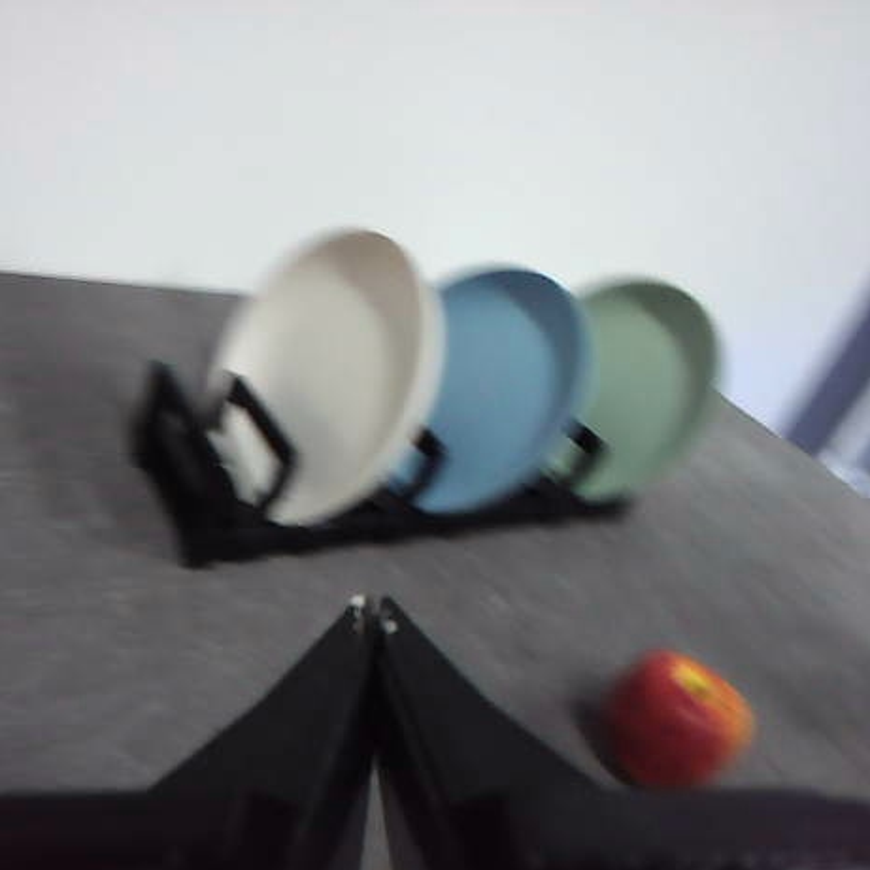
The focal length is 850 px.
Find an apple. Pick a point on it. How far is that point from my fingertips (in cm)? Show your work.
Where the fingertips would meet: at (372, 627), depth ≈ 13.3 cm
Apple: at (678, 718), depth ≈ 45.5 cm
Forward = object depth - fingertip depth = 45.5 - 13.3 = 32.2 cm
Right of the fingertips ≈ 16.2 cm
Down from the fingertips ≈ 11.3 cm
Total distance = √(forward² + right² + down²) = √(32.2² + 16.2² + 11.3²) = 37.8 cm
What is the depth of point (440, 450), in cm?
58.5
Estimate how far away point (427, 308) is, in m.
0.51
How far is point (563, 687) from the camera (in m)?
0.53
